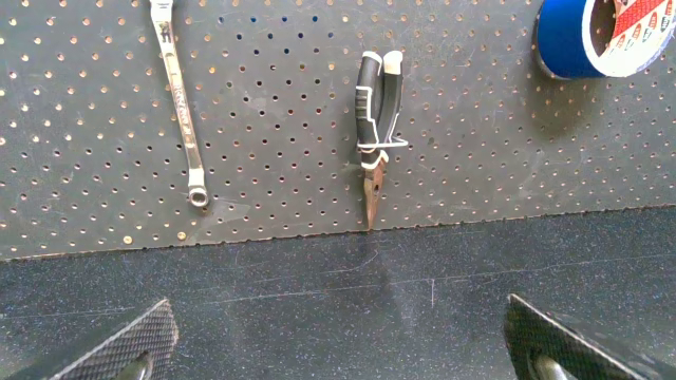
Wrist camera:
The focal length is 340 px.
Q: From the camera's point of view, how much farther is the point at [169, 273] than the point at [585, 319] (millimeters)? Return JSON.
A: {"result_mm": 45}
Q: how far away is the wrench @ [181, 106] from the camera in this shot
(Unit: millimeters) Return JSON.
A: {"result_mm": 291}
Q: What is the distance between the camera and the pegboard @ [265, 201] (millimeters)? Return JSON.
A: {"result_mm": 344}
